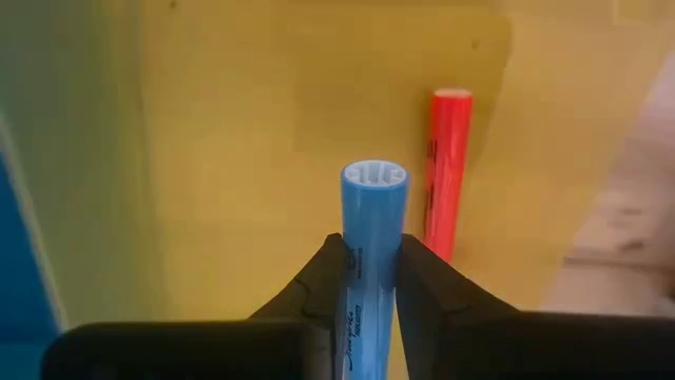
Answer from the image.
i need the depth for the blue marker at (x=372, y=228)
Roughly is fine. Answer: 9 cm.
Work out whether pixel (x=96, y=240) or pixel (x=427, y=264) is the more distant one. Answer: Pixel (x=96, y=240).
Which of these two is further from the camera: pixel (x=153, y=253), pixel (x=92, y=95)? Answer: Pixel (x=153, y=253).
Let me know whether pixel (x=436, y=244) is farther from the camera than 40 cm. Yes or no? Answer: No.
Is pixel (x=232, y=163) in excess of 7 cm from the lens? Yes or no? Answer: Yes.
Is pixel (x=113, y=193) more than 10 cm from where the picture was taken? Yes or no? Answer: Yes.
